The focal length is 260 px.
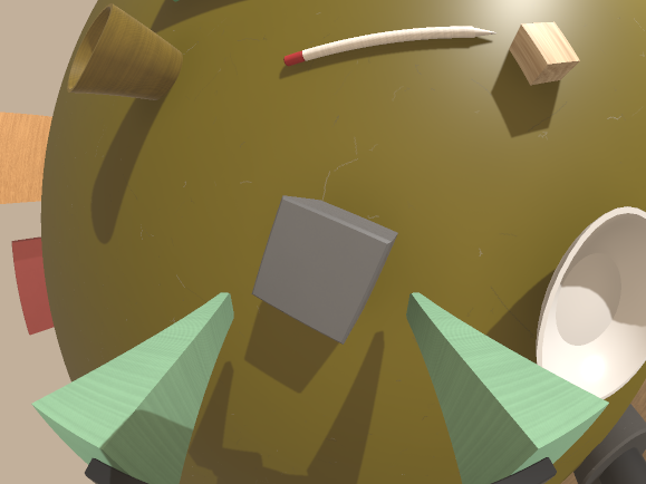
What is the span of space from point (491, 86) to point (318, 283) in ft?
0.456

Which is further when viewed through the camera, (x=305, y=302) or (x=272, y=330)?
(x=272, y=330)

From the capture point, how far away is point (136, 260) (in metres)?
0.215

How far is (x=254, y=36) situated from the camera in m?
0.147

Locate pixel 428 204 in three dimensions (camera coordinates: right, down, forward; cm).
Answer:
(5.4, -1.9, 12.5)

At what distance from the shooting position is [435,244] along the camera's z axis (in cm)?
12.6

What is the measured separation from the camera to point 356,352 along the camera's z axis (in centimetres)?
14.7

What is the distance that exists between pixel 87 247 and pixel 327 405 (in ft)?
1.241

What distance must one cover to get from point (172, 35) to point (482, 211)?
1.038ft

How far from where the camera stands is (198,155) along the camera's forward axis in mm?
172

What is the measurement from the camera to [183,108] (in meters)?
0.175

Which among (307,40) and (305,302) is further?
(307,40)

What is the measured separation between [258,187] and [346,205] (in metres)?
0.058

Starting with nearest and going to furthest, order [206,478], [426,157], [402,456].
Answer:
[426,157]
[402,456]
[206,478]

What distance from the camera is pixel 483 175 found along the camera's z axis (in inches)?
4.46

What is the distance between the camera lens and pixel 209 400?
0.667 feet

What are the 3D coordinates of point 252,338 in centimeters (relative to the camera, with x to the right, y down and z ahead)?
(-5.0, 6.9, 17.2)

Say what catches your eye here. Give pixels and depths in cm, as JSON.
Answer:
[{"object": "cup", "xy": [124, 59], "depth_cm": 11.8}, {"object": "pen", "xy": [384, 40], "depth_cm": 11.5}, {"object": "block", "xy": [321, 264], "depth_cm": 9.8}, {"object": "bowl", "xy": [595, 299], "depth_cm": 8.9}]
